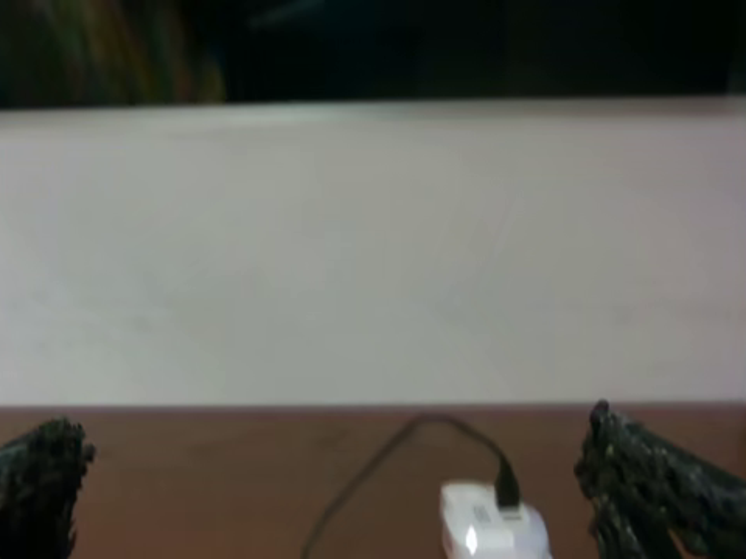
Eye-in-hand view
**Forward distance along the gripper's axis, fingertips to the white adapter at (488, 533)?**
17.1 cm

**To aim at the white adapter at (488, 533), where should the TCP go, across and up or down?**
11.6 cm to the right, 23.4 cm down

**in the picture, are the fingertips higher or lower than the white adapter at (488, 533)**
higher

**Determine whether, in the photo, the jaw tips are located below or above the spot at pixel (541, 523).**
above

